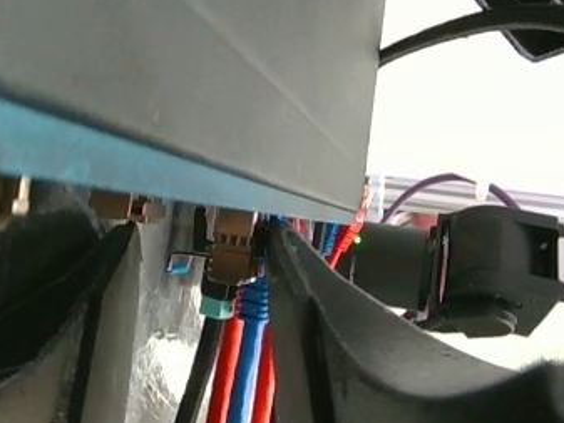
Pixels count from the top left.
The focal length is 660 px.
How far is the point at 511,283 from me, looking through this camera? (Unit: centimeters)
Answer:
44.9 cm
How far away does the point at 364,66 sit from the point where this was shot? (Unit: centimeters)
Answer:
21.6 cm
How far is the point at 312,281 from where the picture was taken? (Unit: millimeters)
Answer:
107 mm
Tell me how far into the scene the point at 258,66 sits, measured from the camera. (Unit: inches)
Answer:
4.0 in
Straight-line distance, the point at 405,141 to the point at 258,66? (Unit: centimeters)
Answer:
73.2 cm
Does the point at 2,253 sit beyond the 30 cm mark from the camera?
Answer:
no
